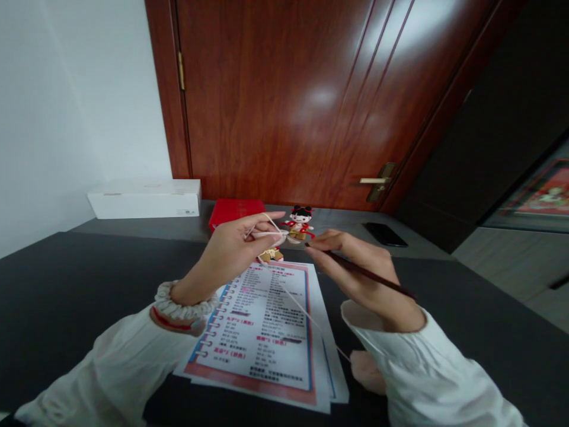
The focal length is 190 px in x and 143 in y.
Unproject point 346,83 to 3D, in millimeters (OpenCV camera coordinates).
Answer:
(212, -600, 677)

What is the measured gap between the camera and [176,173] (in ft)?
2.594

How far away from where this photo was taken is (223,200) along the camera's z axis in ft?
2.140

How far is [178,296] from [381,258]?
186mm

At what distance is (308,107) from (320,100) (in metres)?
0.046

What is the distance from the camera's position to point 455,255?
2.387 feet

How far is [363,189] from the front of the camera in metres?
0.935

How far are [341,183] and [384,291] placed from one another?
0.805 meters

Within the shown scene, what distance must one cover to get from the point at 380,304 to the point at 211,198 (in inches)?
34.76

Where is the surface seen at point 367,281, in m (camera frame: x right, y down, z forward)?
(0.070, 0.077, 0.176)

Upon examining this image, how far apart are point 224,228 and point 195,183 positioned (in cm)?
64.9

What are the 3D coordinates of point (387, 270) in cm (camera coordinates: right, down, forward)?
(8.2, 6.2, 16.9)

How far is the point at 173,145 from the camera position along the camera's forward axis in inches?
28.37

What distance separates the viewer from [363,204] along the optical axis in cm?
99.7

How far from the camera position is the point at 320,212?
95.8cm

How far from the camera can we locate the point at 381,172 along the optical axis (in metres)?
0.883

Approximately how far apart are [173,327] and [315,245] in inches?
7.04

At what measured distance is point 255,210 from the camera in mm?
675
